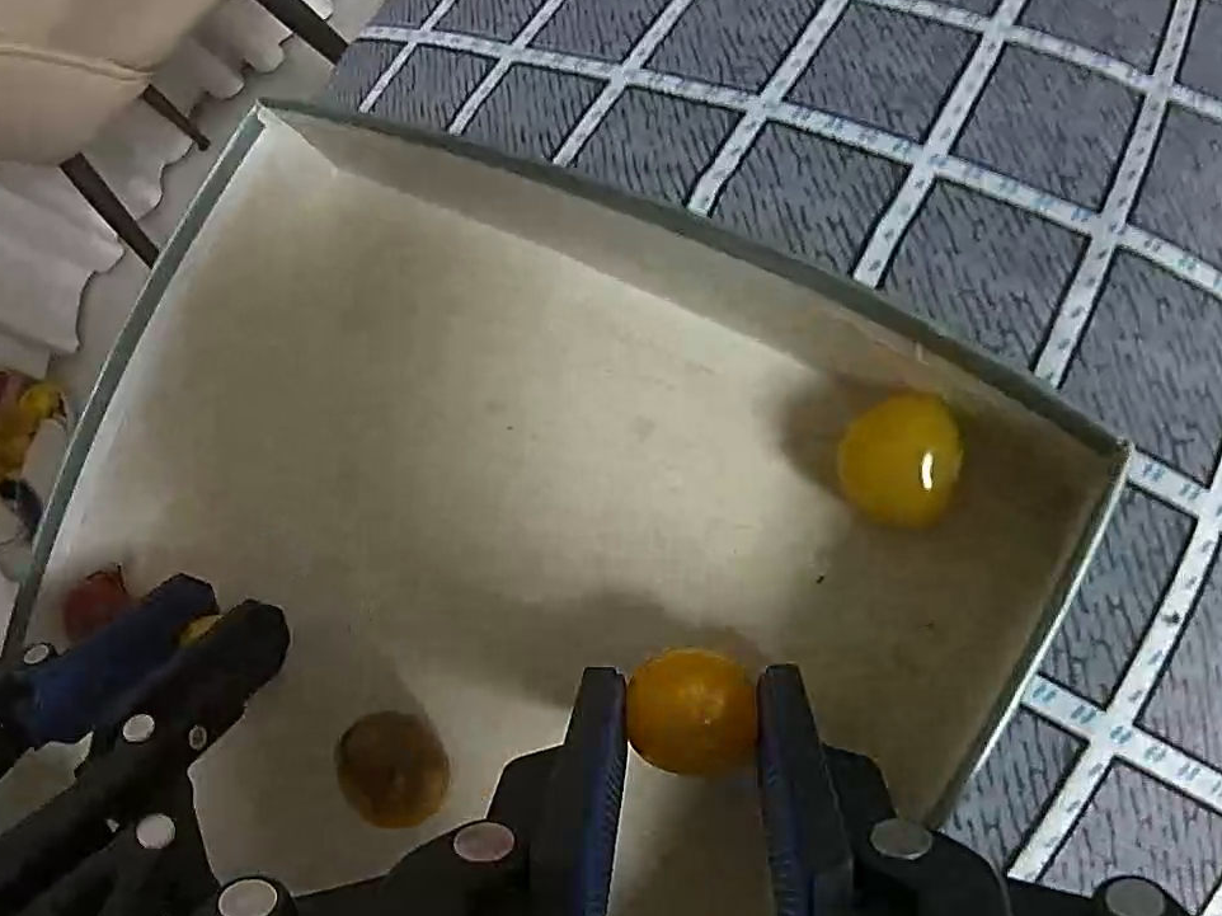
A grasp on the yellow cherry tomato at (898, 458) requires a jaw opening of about 2.0 centimetres.
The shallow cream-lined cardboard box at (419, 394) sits 16.8 centimetres from the camera.
